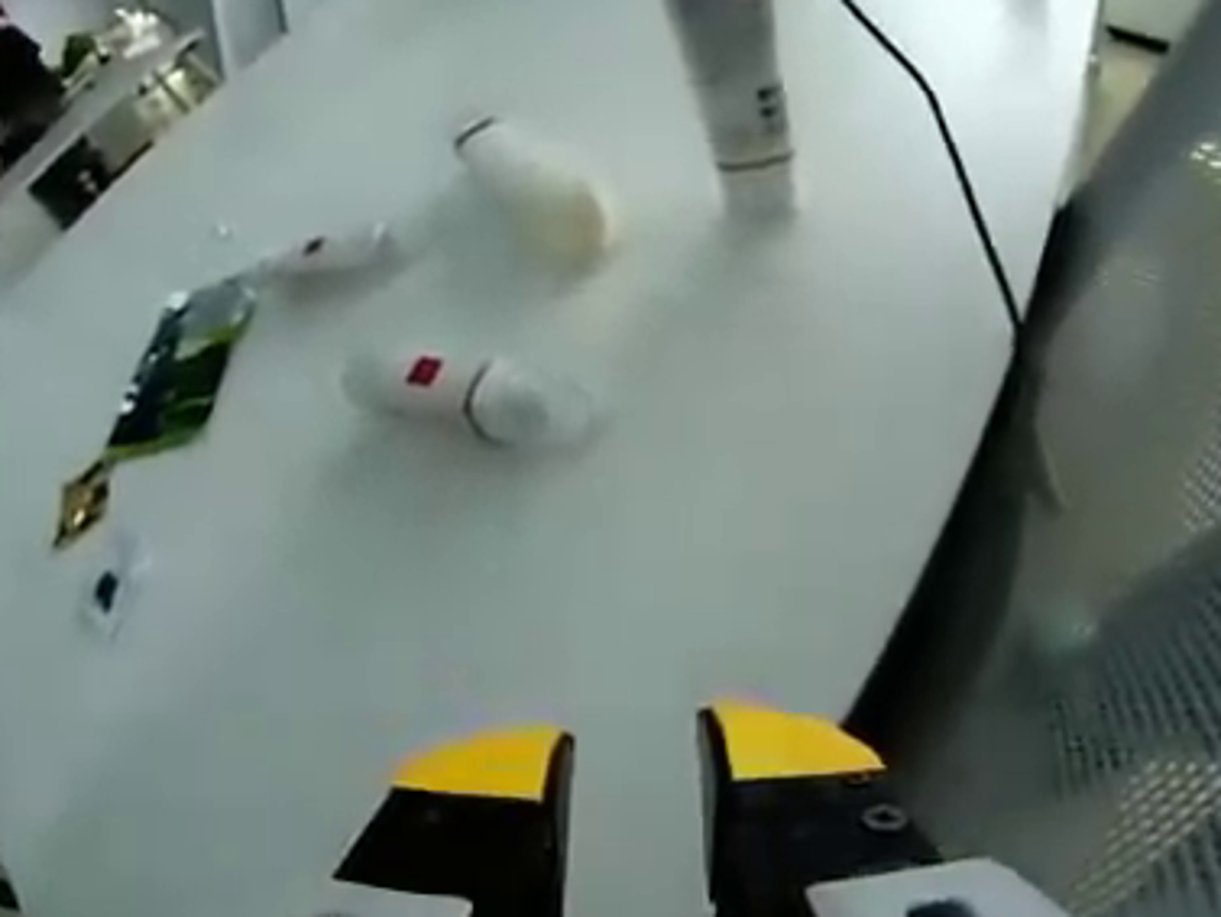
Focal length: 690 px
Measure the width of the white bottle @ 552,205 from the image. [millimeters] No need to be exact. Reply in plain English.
Edge to edge, the white bottle @ 552,205 spans 42 millimeters.

